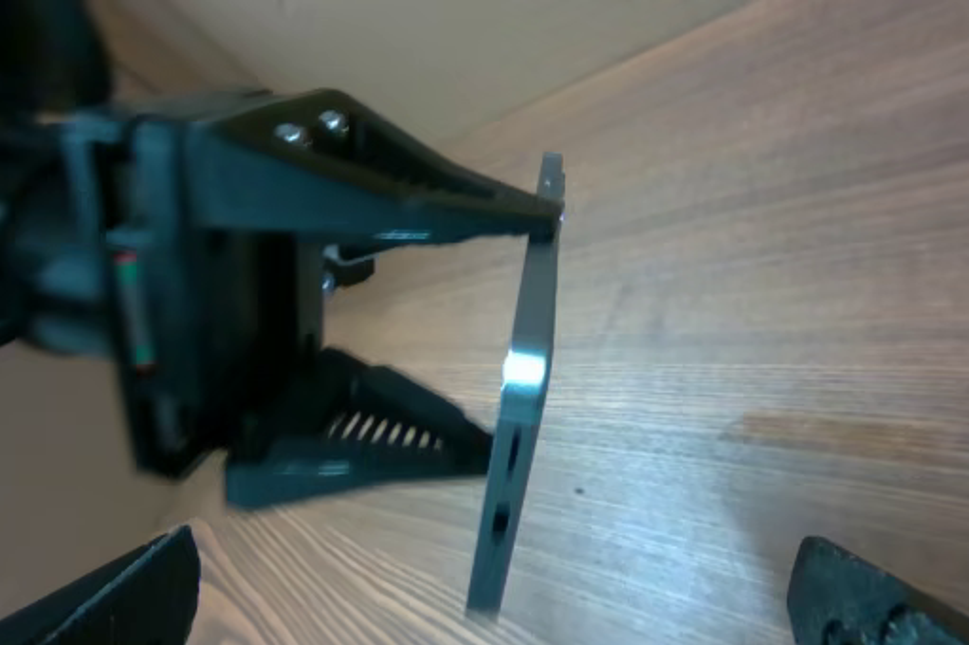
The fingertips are 19.0 cm off the table.
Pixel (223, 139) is 25.0 cm above the table.
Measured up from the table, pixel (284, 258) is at 21.6 cm.
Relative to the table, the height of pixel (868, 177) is 0.0 cm.
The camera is 26.0 cm above the table.
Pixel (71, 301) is 25.2 cm above the table.
